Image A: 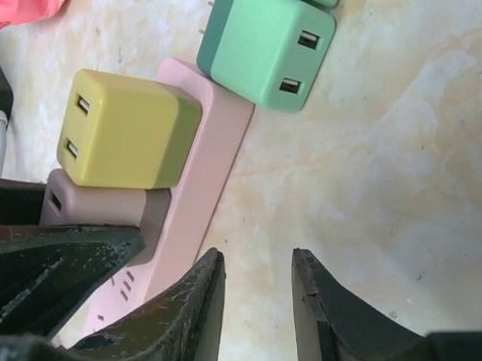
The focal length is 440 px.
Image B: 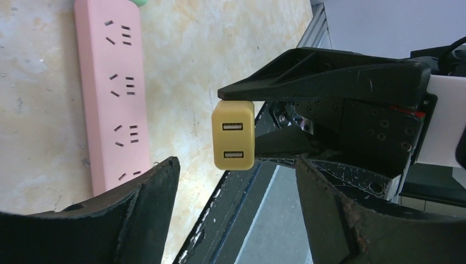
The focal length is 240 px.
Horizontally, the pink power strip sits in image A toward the left.
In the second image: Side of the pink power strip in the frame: left.
